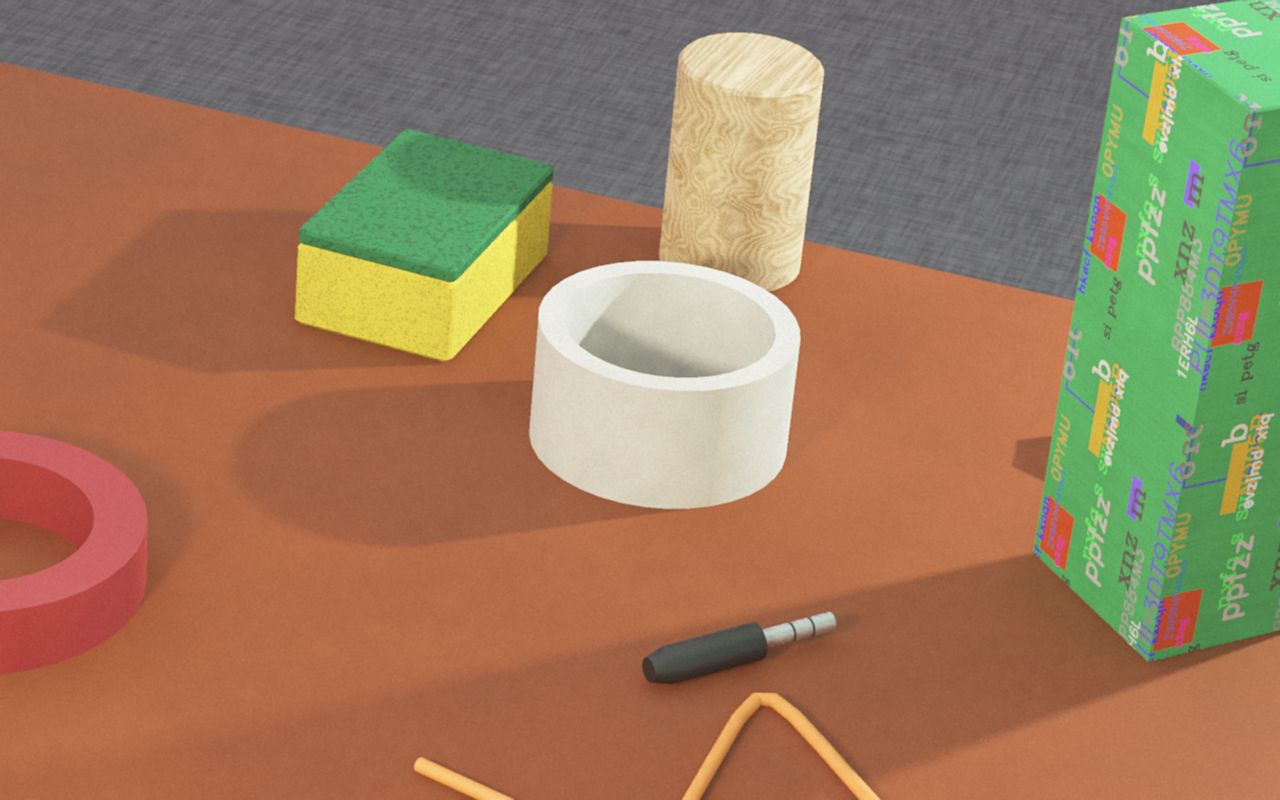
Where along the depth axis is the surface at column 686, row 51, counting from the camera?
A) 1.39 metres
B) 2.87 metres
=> A
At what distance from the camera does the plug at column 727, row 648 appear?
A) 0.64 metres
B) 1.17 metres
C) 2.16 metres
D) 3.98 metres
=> B
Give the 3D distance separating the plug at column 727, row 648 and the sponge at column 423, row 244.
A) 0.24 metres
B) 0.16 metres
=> A
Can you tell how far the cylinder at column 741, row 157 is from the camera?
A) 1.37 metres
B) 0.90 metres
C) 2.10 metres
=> A
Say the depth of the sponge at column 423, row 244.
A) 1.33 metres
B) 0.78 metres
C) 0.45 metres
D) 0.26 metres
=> A
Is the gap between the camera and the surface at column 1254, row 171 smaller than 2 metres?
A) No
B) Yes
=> B
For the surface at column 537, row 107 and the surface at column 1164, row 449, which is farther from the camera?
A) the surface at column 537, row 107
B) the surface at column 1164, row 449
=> A
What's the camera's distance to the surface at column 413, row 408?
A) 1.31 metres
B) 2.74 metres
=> A
